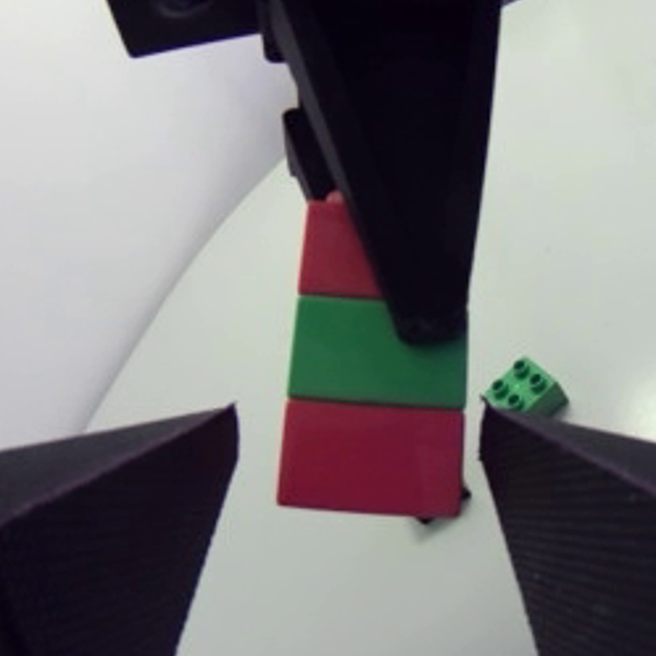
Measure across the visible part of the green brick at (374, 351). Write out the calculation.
True size ≈ 3.0 cm
Edge pixels: (294, 346), (464, 357)
Size in the image = √((464 - 294)² + (357 - 346)²) = 170 px
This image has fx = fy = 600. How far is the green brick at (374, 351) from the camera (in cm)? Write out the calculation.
Depth = focal length × true size / size in the image = 600 × 3.0 / 170 = 10.6 cm
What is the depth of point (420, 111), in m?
0.104
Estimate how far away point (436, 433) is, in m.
0.099
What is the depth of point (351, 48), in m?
0.106
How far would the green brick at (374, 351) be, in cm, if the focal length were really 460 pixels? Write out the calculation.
Depth = focal length × true size / size in the image = 460 × 3.0 / 170 = 8.1 cm
